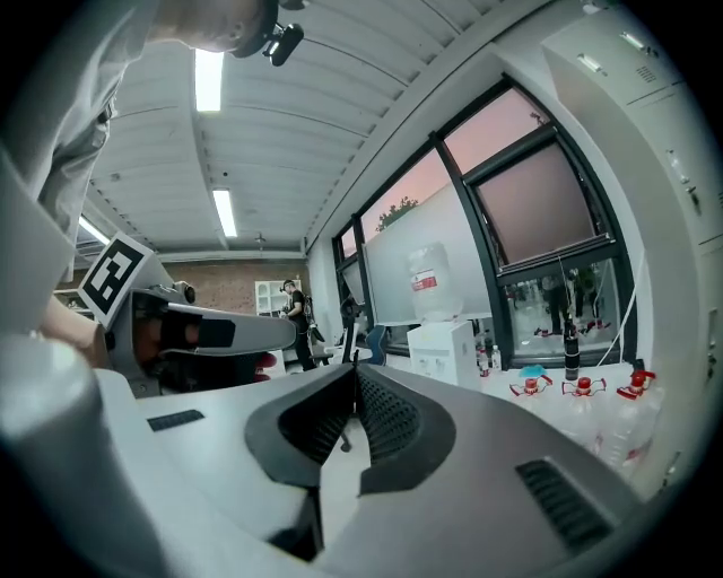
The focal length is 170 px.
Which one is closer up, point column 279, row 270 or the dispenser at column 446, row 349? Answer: The dispenser at column 446, row 349
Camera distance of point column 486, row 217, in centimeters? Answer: About 113.0 centimeters
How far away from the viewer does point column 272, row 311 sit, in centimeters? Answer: About 334.4 centimeters
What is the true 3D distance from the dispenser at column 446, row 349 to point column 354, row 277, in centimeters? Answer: About 234.5 centimeters
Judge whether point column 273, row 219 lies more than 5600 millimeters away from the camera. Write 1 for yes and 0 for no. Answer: 0
